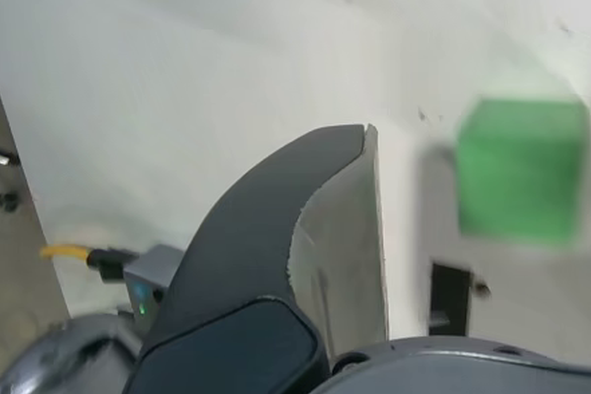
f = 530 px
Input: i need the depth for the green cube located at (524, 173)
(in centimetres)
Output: Depth: 17.1 cm.
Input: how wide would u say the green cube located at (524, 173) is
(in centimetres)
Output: Best guess: 4.0 cm.
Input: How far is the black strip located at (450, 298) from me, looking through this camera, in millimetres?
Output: Maybe 255 mm.
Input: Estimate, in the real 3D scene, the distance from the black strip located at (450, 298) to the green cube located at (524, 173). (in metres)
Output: roughly 0.104 m
